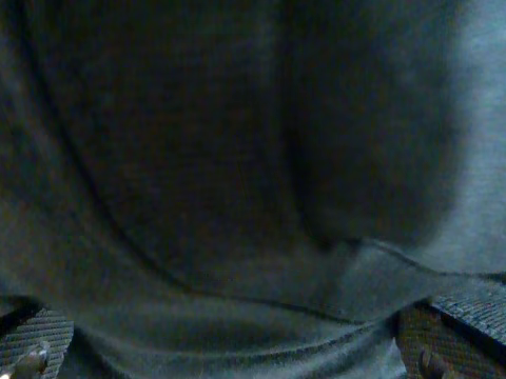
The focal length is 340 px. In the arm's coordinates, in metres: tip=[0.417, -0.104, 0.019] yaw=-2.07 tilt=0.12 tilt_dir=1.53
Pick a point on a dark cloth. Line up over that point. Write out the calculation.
Dark cloth: pixel (228, 173)
Spot straight below the gripper: (234, 311)
Offset right in the image ≈ -0.001 m
Offset up in the image ≈ 0.044 m
Image right, in the arm's axes = (cos(yaw), sin(yaw)) = (cos(-2.07), sin(-2.07)) = (-0.479, -0.878)
Image up, in the arm's axes = (-sin(yaw), cos(yaw)) = (0.878, -0.479)
Move = offset right · image right + offset up · image up = -0.001 · (-0.479, -0.878) + 0.044 · (0.878, -0.479) = (0.039, -0.020) m
New position = tip + move = (0.417, -0.104) + (0.039, -0.020) = (0.456, -0.124) m
Length of the move = √(0.039² + (-0.020)²) = 0.044 m
Lined up to begin with (within 0.02 m)? 0.044 ≥ 0.02, so no
